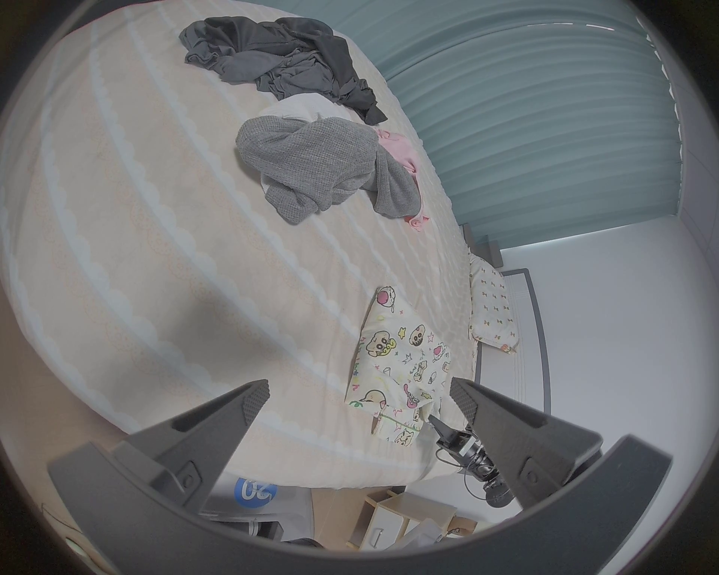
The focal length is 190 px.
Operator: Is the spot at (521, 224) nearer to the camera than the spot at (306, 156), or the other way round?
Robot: The spot at (306, 156).
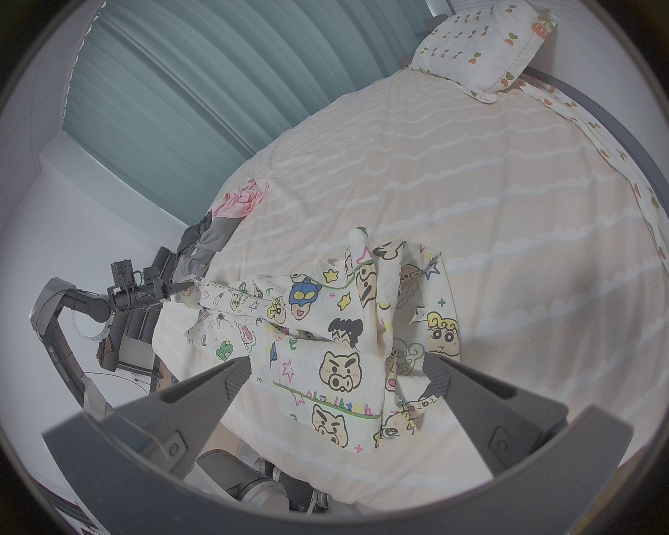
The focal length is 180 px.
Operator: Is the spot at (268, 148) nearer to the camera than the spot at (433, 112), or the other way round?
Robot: The spot at (433, 112).
